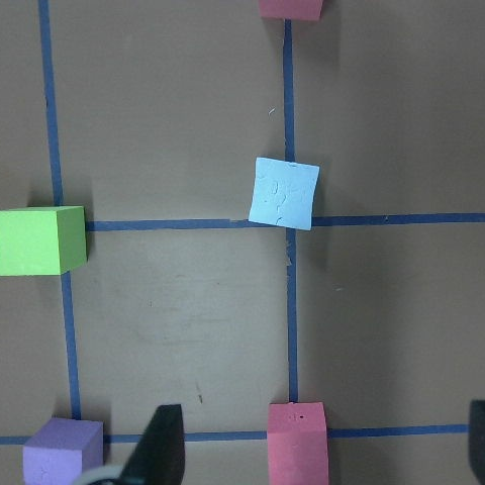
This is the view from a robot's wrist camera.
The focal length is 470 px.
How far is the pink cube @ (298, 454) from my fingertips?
The fingertips are 344mm from the pink cube @ (298, 454).
